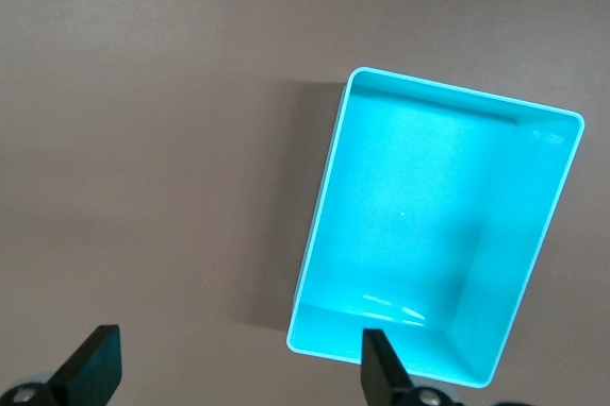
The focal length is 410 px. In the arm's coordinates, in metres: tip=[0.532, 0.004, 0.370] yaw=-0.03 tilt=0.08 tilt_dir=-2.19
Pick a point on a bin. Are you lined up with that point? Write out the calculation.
Bin: at (438, 234)
Spot straight below the gripper: (273, 182)
Offset right in the picture ≈ 0.213 m
Offset up in the picture ≈ -0.068 m
Picture right, in the arm's axes = (cos(yaw), sin(yaw)) = (cos(-0.03), sin(-0.03)) = (1.000, -0.030)
Picture up, in the arm's axes = (-sin(yaw), cos(yaw)) = (0.030, 1.000)
Move = offset right × picture right + offset up × picture up = 0.213 × (1.000, -0.030) + (-0.068) × (0.030, 1.000) = (0.211, -0.074) m
Target = tip + move = (0.532, 0.004) + (0.211, -0.074) = (0.743, -0.070) m
Length of the move = √(0.211² + (-0.074)²) = 0.224 m
Lined up (within 0.02 m)? 0.224 ≥ 0.02, so no
